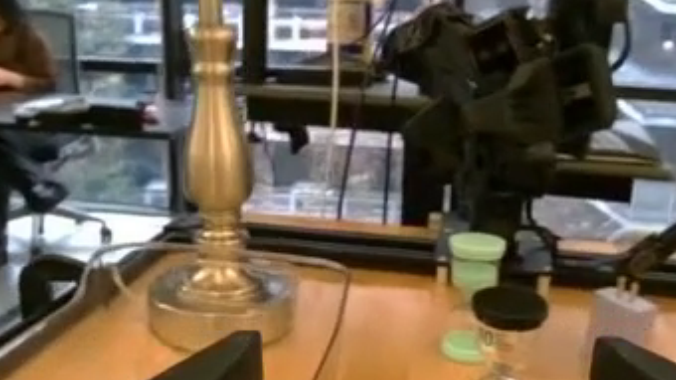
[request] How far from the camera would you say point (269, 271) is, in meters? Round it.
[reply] Estimated at 0.58 meters.
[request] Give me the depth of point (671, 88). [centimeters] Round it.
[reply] Depth: 317 centimeters.
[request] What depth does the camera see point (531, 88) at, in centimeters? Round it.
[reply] Roughly 48 centimeters.
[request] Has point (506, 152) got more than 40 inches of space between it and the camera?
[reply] no
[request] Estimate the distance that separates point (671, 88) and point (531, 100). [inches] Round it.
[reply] It's about 123 inches.
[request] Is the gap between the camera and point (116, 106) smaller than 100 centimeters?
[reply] no
